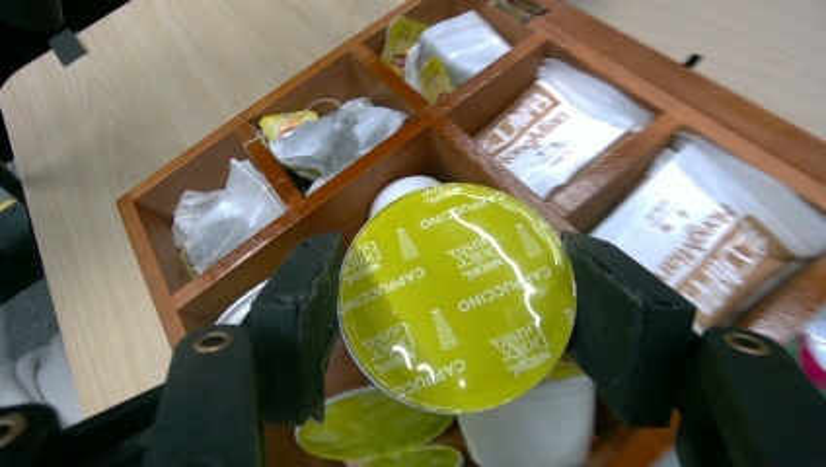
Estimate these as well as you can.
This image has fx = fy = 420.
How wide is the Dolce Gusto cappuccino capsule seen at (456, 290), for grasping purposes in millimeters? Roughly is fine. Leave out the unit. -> 47
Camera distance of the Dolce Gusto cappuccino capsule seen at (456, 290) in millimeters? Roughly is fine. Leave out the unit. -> 85
